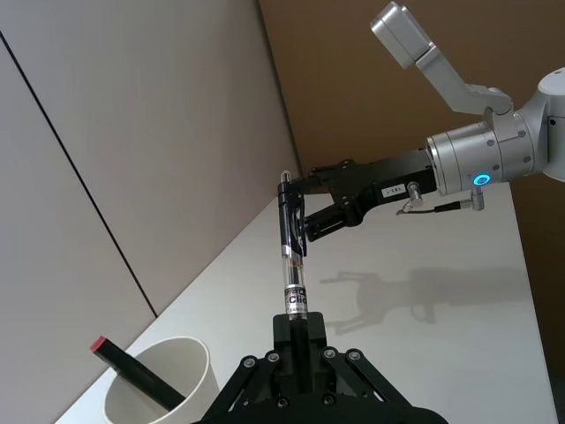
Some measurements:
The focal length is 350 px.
Give me the range from the camera to the cup.
Answer:
Approximately 32.5 cm
Work out how far the point at column 28, row 382 is from the camera's viewpoint.
Answer:
Approximately 40.1 cm
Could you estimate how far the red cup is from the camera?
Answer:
I can't answer that: there isn't a red cup in the photo.
Find the difference in distance from the camera, the point at column 380, row 16 versus the point at column 267, row 366.
Answer:
Approximately 12.6 cm
